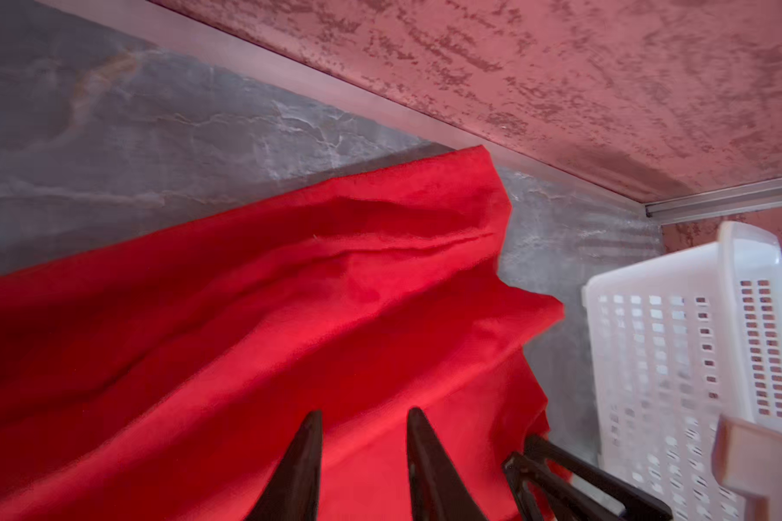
the red cloth at pixel [146, 361] in-plane fingertip correction - Left: 7.9 cm / up: 0.8 cm.
Euclidean distance to the white perforated basket at pixel [684, 313] from fingertips - 31.6 cm.
gripper advance to level with the red cloth at pixel [146, 361] - 1.9 cm.
